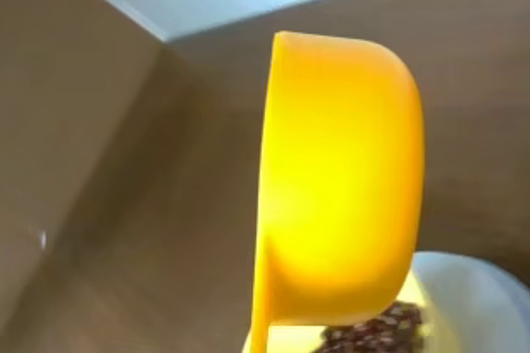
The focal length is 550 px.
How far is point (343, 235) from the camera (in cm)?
9.3
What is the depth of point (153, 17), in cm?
94.2
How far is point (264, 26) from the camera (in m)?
0.715
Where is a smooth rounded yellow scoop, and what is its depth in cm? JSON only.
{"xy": [342, 145], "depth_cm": 9.4}
